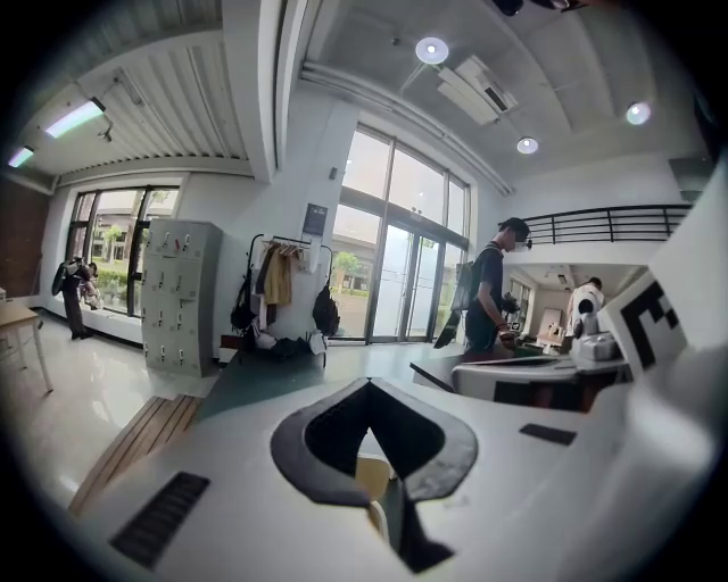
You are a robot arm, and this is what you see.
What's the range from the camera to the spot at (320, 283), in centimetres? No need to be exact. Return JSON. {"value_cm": 236}
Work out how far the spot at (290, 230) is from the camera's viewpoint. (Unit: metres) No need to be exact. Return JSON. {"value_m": 2.16}
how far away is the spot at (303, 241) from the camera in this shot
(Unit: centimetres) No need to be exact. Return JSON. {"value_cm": 207}
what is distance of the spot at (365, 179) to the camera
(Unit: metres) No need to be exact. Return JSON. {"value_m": 2.77}
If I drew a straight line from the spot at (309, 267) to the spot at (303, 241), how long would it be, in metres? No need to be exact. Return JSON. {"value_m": 0.35}
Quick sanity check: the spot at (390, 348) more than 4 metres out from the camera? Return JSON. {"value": false}
